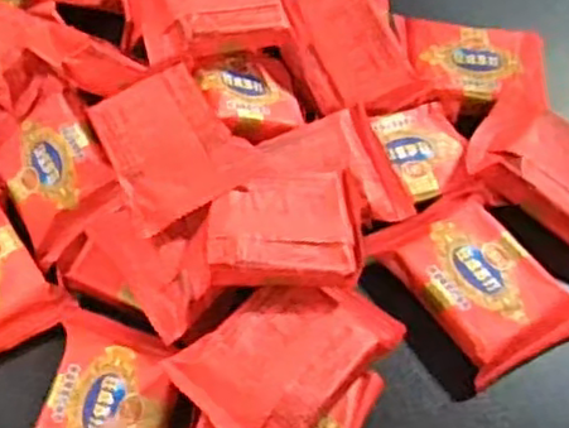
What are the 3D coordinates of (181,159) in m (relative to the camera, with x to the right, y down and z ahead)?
(-0.049, -0.026, 0.376)

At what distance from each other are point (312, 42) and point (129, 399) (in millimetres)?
217

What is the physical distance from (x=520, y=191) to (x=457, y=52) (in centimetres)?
9.7

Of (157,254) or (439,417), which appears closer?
(157,254)

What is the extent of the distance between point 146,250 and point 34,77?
12.8 centimetres

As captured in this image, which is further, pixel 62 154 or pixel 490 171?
pixel 490 171

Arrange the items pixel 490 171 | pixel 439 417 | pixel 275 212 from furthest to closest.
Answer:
pixel 439 417
pixel 490 171
pixel 275 212

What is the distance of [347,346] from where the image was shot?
14.49 inches

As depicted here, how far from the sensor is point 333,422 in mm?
368

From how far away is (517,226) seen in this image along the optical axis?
1.507 feet

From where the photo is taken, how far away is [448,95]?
47.2 centimetres

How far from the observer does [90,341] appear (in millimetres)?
374

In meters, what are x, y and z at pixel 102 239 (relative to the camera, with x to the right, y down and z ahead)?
(-0.091, 0.013, 0.393)

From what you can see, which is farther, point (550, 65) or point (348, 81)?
point (550, 65)

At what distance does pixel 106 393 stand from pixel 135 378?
0.015 m

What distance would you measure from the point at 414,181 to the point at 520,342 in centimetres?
9.4

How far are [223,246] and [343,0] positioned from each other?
175 mm

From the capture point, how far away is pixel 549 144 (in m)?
0.445

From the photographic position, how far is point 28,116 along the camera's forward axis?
0.420 m

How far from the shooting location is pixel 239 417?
34.6 cm

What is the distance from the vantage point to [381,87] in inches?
17.98

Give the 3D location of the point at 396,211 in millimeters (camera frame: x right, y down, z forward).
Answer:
(54, -2, 408)

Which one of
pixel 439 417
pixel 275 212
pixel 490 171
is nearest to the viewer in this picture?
pixel 275 212
